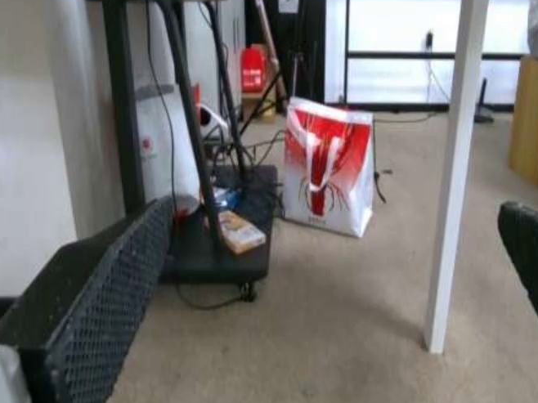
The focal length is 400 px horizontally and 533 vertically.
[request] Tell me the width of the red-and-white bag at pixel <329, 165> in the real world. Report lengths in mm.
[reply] 294 millimeters
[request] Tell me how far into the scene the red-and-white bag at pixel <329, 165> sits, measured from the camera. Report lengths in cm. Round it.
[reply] 127 centimeters
